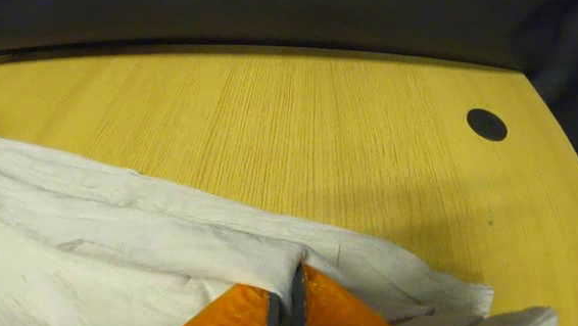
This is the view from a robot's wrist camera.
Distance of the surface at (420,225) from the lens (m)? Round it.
0.25 meters or so.
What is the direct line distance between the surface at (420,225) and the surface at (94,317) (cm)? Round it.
Around 26 centimeters.
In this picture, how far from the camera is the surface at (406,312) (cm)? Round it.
18 centimeters, roughly.
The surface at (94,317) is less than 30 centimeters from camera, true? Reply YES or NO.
YES
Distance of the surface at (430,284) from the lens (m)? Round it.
It's roughly 0.20 meters from the lens.
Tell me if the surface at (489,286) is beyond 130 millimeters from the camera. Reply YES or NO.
YES
